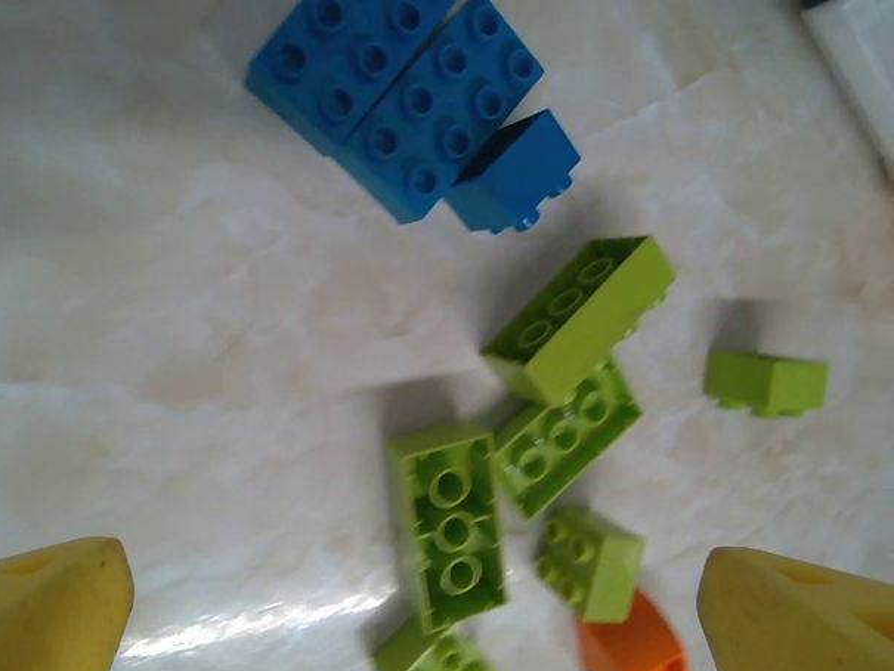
Operator: How do I reposition the tool tip sideways and up or down so it's aimed at the orange brick seen at (636, 658)? Give it in m. A rough figure will do. Count right and up as positive.
Robot: [+0.09, -0.13]
Operator: Give the fingertip-relative position of the blue bricks seen at (407, 96), gripper frame. Give it in m. A rough figure will do. Positive means right and up and forward.
Robot: [+0.00, +0.07, +0.11]
Operator: Find: distance between gripper tips and the green bricks seen at (540, 444). Give it in m. A rough figure will do.
Robot: 0.13
Operator: Approach-axis distance from fingertips to the orange brick seen at (636, 658), please. Give it in m. A rough figure will do.
Robot: 0.08
